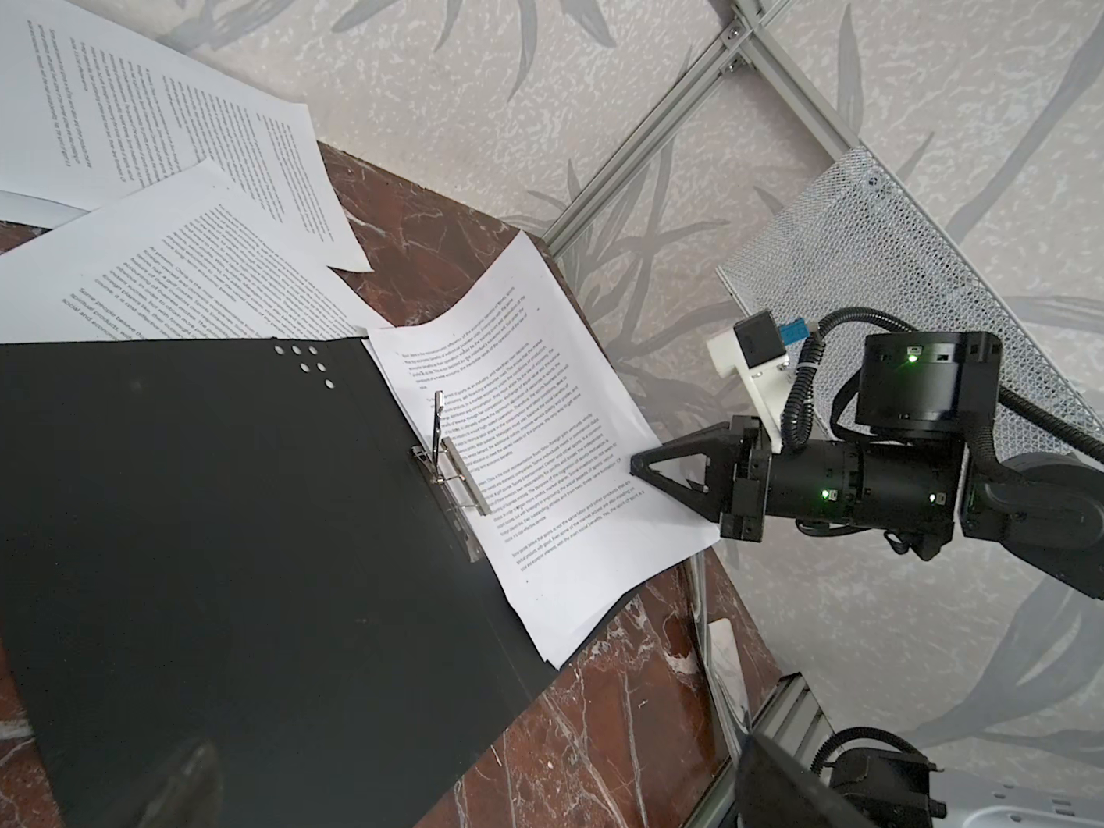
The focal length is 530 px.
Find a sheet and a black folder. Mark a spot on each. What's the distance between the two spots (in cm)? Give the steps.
Sheet: at (70, 111), depth ≈ 37.0 cm
Black folder: at (237, 590), depth ≈ 28.7 cm
Difference across the image ≈ 33.6 cm
Depth difference = 37.0 - 28.7 = 8.3 cm
Total distance = sqrt(difference across the image^2 + depth difference^2) = sqrt(33.6^2 + 8.3^2) = 34.6 cm
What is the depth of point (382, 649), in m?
0.326
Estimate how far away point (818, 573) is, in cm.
68.9
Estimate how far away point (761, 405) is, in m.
0.374
